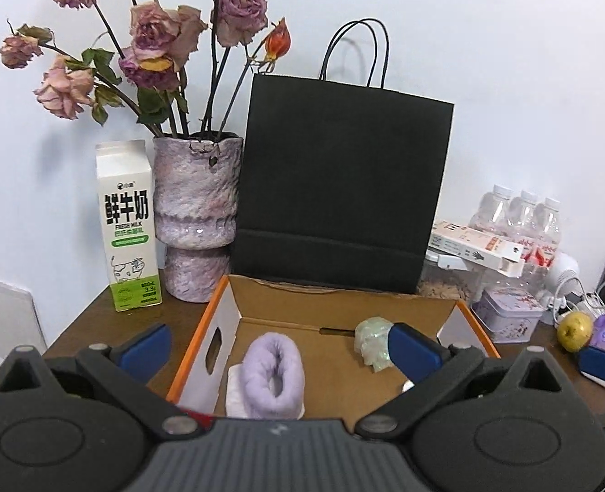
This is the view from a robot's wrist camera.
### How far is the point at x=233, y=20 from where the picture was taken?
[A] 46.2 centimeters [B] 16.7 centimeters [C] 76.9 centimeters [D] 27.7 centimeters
[D]

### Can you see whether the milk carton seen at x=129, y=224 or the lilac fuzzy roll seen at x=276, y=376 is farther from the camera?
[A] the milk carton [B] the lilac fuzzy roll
[A]

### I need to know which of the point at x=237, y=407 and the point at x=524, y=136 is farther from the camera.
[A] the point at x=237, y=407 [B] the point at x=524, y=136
[B]

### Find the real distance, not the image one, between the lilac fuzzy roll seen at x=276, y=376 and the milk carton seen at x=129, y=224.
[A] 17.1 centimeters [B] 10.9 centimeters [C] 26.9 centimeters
[C]

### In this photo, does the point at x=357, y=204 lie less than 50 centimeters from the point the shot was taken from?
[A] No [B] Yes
[B]

